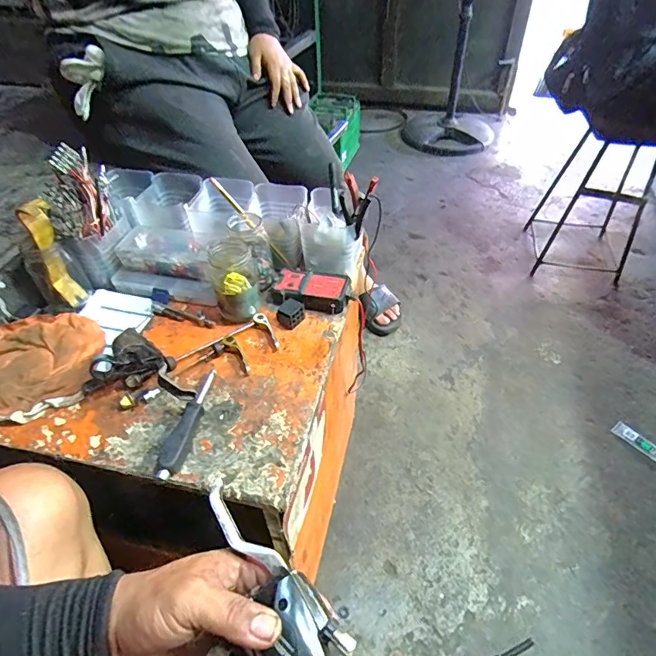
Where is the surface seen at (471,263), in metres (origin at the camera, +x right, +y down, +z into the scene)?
(0.472, -0.210, 1.497)

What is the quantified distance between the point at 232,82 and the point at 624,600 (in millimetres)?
1181

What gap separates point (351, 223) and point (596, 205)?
142.4 centimetres

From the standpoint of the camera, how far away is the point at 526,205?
5.707 feet

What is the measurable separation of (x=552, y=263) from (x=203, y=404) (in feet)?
4.25

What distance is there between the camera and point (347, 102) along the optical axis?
1863 mm

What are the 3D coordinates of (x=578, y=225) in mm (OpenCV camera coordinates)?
(873, -359, 1588)

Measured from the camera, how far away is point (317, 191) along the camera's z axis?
2.375 feet

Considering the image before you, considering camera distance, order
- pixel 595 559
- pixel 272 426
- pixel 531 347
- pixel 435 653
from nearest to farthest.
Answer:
pixel 272 426
pixel 435 653
pixel 595 559
pixel 531 347

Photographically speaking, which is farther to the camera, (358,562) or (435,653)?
(358,562)

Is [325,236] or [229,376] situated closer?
[229,376]

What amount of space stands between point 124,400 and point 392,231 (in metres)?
1.25

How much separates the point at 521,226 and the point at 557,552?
1.13m

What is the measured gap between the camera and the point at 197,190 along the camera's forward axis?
2.476 ft

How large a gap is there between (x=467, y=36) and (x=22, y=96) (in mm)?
1663

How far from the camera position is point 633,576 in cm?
83.2

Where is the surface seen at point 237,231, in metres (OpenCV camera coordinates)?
(-0.127, -0.136, 0.647)

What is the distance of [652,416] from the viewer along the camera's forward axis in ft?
3.51

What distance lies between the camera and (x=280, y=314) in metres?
0.64

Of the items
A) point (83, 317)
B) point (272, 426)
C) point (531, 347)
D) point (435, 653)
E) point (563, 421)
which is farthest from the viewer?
point (531, 347)

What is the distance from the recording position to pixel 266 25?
0.92 m

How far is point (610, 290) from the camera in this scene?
138.7 cm

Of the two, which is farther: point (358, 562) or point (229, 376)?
point (358, 562)
